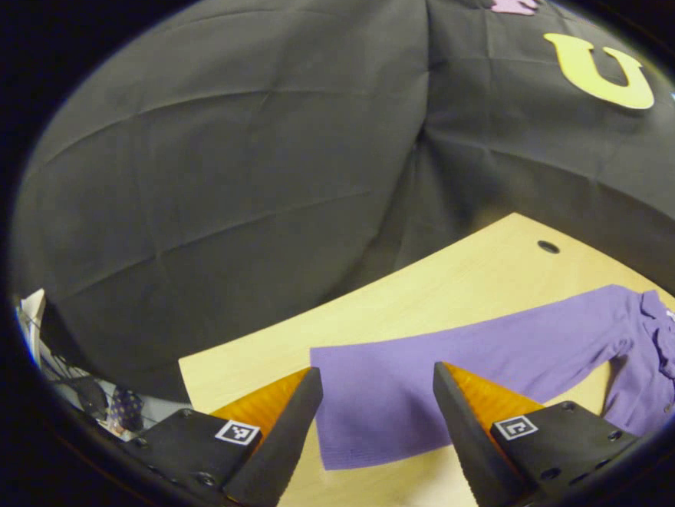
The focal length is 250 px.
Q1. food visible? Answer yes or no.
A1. no

Q2. At which pixel can you see a pale wooden worktop, and how far away, in inches? Not visible? Then just say 'NOT_FOUND'.
A2. column 420, row 291, 11 inches

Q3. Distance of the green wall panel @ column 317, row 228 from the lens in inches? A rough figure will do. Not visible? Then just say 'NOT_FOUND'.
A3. NOT_FOUND

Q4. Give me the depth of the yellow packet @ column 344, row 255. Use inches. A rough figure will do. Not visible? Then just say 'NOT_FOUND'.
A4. NOT_FOUND

Q5. Would you say the surface at column 437, row 414 lies more than 3 inches from where the camera is? Answer yes or no.
A5. yes

